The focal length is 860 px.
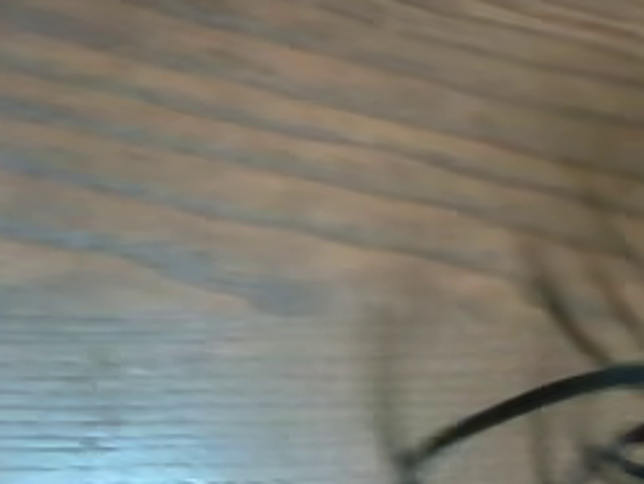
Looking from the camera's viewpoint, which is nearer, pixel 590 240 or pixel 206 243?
pixel 206 243

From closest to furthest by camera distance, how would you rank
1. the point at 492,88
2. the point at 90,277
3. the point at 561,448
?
1. the point at 90,277
2. the point at 492,88
3. the point at 561,448

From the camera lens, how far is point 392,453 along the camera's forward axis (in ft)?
0.820

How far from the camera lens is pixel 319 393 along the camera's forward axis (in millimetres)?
241

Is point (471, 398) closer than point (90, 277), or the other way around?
point (90, 277)

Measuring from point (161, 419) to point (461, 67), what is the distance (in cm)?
12.5

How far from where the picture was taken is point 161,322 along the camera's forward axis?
0.743ft

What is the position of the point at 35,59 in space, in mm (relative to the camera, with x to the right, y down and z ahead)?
(-65, -42, 210)

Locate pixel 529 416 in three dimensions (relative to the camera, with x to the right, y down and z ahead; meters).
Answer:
(0.065, 0.055, 0.261)

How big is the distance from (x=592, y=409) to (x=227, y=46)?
0.159m

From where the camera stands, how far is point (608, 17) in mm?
250

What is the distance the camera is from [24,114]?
0.694 feet

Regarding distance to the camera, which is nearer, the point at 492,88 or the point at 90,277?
the point at 90,277

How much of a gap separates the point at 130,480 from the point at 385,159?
107 millimetres

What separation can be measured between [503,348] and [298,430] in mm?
66

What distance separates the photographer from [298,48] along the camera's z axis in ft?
0.742

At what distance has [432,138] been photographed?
24.0cm

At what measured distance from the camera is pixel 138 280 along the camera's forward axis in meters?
0.224

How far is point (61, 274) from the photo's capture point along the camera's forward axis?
219 mm

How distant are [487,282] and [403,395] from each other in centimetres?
4.1

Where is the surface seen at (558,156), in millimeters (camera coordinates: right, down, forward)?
(72, -26, 252)

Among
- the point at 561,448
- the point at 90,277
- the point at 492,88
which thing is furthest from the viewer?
the point at 561,448

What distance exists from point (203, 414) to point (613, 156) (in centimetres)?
14.3
